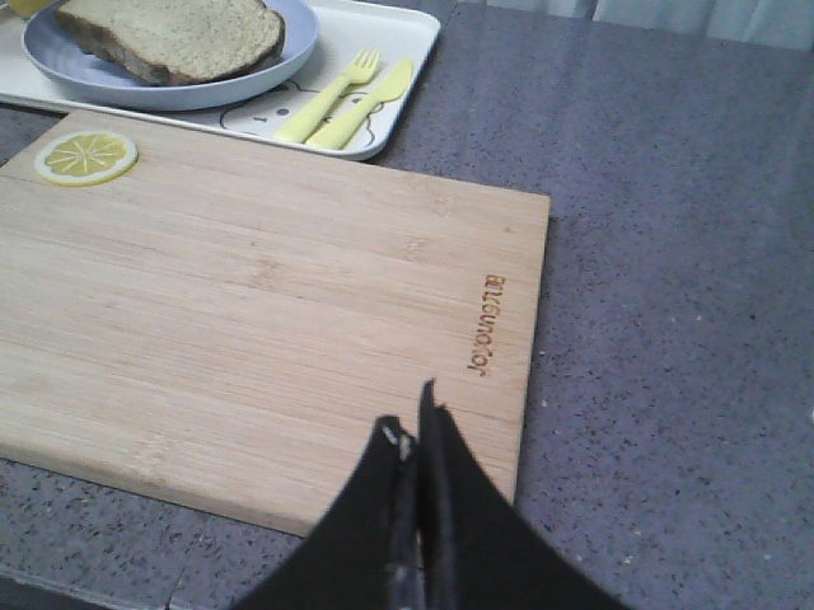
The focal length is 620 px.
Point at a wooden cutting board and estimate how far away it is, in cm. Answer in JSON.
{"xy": [219, 310], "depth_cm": 31.3}
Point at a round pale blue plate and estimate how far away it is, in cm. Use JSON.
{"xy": [92, 79], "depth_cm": 48.9}
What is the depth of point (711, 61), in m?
0.61
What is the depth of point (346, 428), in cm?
26.8
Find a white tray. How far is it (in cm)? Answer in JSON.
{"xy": [402, 32], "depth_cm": 60.5}
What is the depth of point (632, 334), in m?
0.34
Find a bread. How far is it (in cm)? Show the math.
Position in the image: (165, 41)
Endpoints: (76, 42), (282, 42)
Size in the image = 282 - 76 = 206 px
True size ~ 15.4 cm
Depth = focal length * true size / size in the image = 620 * 15.4 / 206 = 46.3 cm
